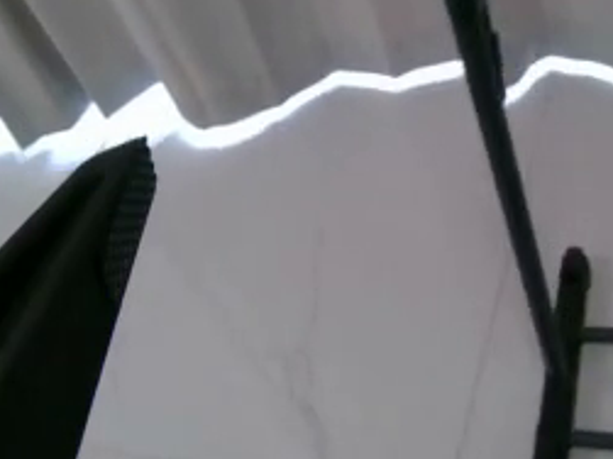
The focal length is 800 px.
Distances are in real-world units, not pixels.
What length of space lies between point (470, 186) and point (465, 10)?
63.0 centimetres

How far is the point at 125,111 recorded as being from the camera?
4.993ft

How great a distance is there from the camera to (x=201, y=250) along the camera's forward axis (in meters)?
1.288

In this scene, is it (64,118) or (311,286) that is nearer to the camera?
(311,286)

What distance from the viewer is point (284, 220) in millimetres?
1270

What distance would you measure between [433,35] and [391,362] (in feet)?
1.806

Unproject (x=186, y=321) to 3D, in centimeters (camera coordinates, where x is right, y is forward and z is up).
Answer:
(-17.2, 120.4, -13.2)

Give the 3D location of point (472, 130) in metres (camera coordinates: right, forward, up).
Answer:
(0.262, 1.230, 0.156)

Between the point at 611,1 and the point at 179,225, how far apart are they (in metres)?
0.769

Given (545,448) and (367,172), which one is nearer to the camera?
(545,448)

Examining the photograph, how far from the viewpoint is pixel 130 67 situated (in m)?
1.422

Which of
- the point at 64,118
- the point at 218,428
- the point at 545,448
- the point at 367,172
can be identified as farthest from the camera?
the point at 64,118

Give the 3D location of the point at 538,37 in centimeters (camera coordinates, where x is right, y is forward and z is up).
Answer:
(37.2, 123.4, 30.8)

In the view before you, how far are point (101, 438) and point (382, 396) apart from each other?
1.251ft

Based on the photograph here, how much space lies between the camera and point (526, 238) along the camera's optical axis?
74.1cm

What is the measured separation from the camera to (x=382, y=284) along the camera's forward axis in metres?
1.122

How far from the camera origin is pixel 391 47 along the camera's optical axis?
51.86 inches

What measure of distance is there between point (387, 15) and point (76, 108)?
0.626 m

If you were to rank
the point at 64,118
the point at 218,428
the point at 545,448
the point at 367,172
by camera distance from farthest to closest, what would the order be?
the point at 64,118 > the point at 367,172 > the point at 218,428 > the point at 545,448

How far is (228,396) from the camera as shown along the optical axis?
1090 mm

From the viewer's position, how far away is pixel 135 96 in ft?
4.892

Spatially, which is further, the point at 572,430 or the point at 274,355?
the point at 274,355

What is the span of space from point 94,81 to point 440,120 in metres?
0.622
